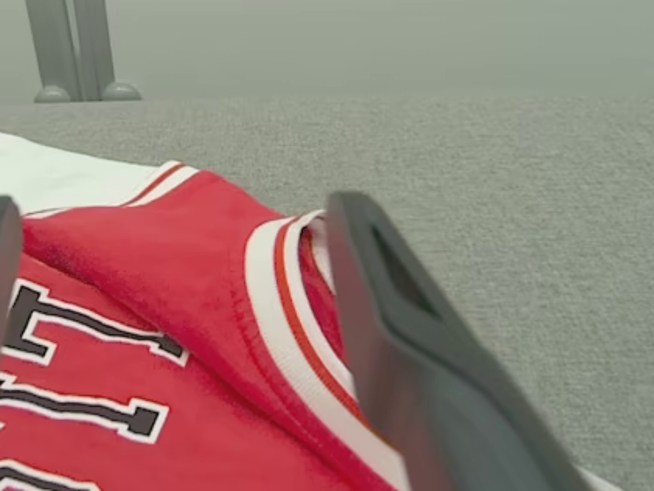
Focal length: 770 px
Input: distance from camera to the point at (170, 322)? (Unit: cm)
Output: 24.4 centimetres
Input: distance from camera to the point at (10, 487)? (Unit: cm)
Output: 19.7 centimetres
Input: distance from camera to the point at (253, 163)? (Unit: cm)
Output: 36.8 centimetres
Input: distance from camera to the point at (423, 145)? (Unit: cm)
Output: 39.2 centimetres
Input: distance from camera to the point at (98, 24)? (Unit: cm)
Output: 69.6 centimetres
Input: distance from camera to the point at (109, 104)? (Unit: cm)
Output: 43.0 centimetres
